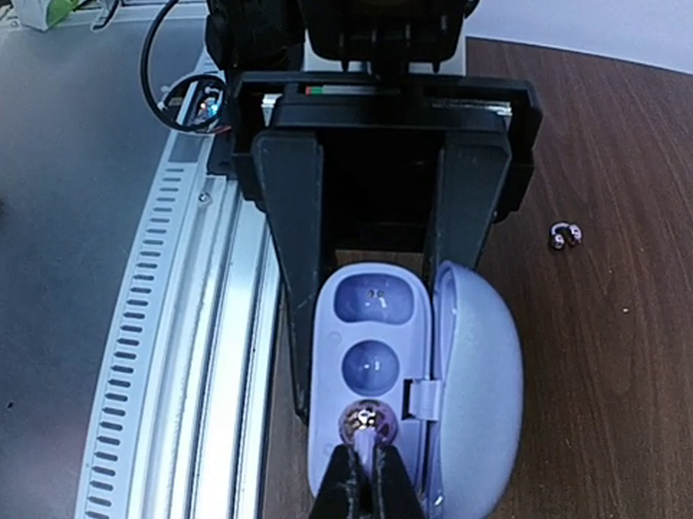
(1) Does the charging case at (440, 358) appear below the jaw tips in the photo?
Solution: No.
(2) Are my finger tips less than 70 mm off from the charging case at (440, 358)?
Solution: Yes.
